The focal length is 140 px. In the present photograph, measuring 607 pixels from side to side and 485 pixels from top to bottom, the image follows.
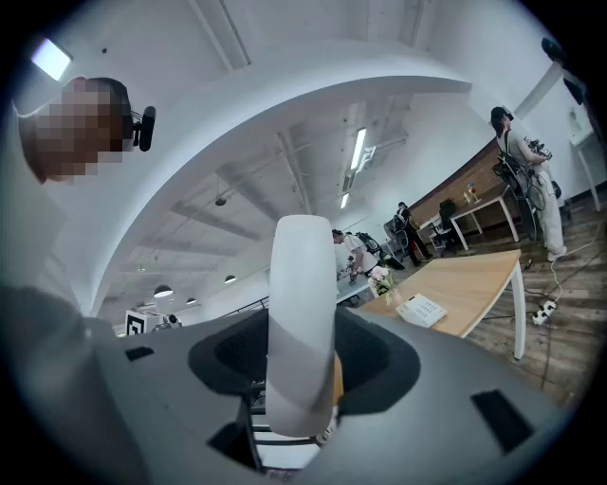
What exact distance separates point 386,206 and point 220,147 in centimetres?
581.0

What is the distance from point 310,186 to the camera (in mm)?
4379

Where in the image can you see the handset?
[302,322]

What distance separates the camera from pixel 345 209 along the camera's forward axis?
664.8 cm

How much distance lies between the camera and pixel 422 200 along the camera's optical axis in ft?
10.682

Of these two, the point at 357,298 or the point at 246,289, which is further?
the point at 246,289

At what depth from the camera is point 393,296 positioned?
70.0 cm

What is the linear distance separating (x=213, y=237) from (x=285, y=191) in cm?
297.8

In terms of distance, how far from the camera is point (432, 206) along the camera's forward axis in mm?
3010

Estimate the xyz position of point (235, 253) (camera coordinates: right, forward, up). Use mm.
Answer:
(-3273, 6535, -688)

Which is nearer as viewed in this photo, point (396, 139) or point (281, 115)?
point (281, 115)

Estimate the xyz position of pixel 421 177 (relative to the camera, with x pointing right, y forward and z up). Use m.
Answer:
(3.059, 2.893, 1.596)

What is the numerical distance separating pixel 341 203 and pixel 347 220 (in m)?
1.309

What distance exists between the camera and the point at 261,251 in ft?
21.213

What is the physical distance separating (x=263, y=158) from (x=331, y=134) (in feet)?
5.084

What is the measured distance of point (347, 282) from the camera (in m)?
2.182

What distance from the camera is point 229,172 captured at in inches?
102.81

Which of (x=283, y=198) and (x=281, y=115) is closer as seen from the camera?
(x=281, y=115)
